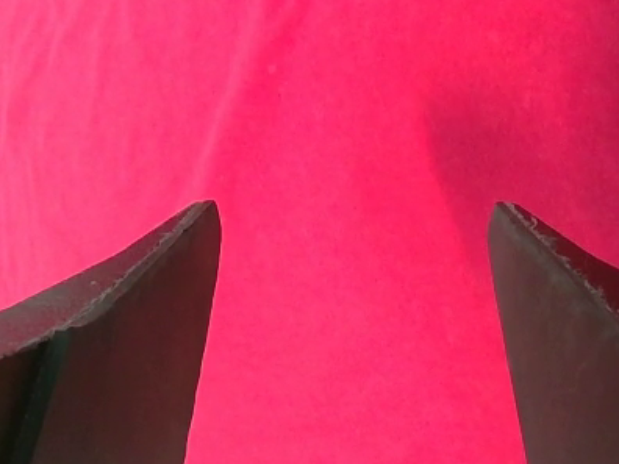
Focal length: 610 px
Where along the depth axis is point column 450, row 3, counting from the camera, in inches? 7.4 in.
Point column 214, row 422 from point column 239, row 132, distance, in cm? 14.3 cm.
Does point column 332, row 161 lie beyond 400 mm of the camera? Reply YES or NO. NO.
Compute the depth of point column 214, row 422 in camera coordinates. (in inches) 12.0 in.
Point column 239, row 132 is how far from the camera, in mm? 266 mm.
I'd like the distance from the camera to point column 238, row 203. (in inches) 10.7 in.
